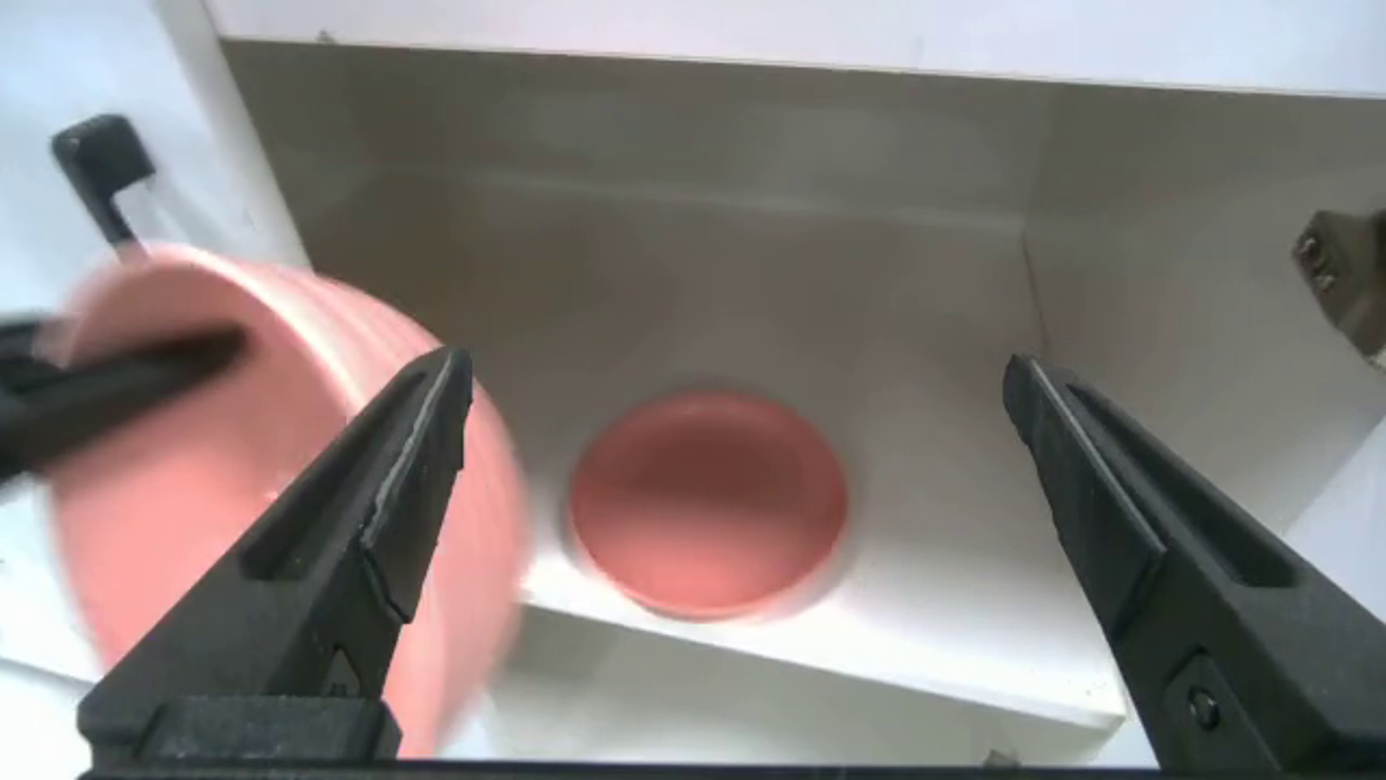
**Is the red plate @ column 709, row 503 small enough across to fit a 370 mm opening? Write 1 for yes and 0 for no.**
1

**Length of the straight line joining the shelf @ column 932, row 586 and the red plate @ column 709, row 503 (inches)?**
5.7

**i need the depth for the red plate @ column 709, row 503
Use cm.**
45.6

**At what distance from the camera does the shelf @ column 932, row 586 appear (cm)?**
43.1

